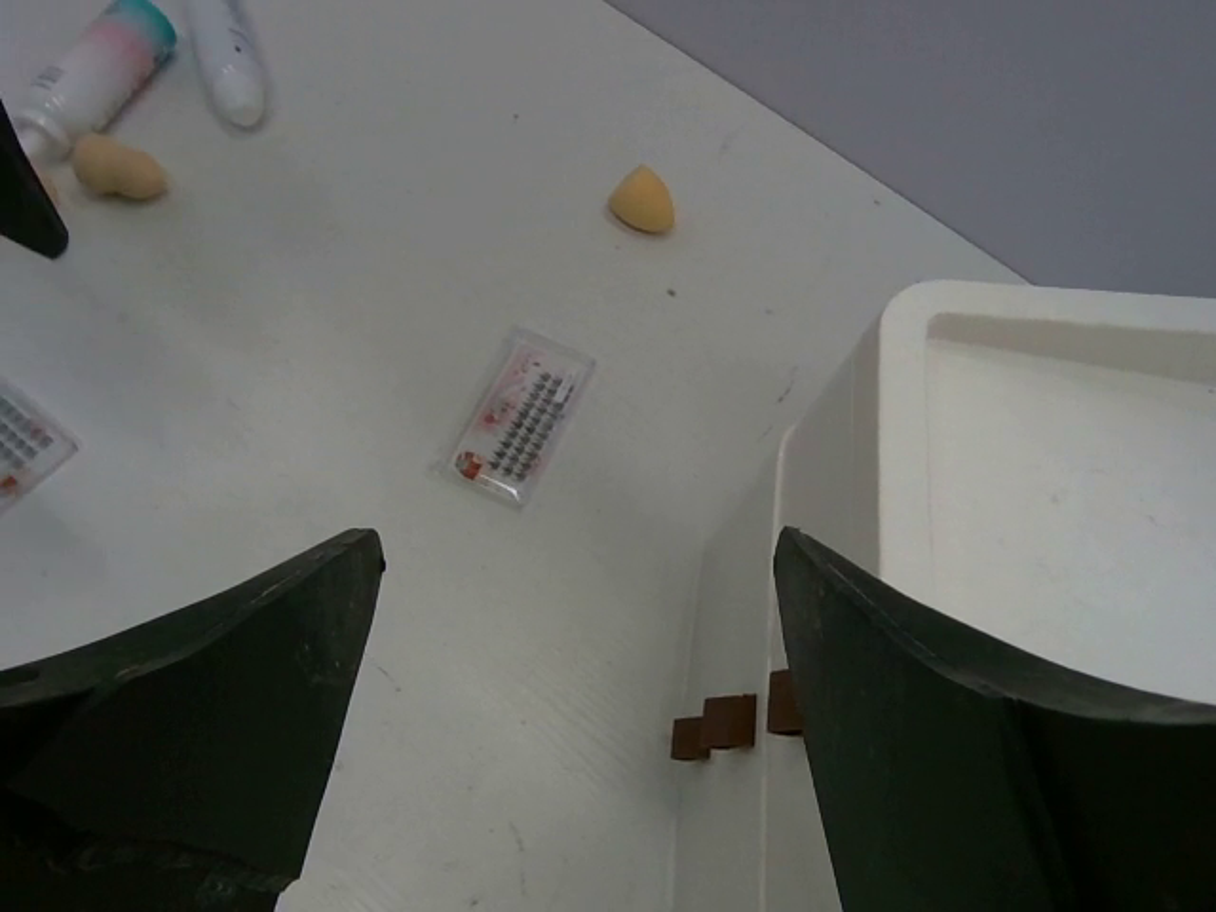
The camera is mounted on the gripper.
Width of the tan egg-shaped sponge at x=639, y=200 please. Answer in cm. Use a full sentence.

The tan egg-shaped sponge at x=639, y=200 is approximately 5.0 cm in width.

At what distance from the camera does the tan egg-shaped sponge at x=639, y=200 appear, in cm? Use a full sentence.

In this image, the depth of the tan egg-shaped sponge at x=639, y=200 is roughly 55.2 cm.

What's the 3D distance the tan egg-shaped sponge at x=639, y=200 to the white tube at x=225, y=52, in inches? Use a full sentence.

Measured point to point, the tan egg-shaped sponge at x=639, y=200 and the white tube at x=225, y=52 are 12.9 in apart.

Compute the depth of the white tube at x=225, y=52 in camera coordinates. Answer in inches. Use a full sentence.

The white tube at x=225, y=52 sits 21.6 in from the camera.

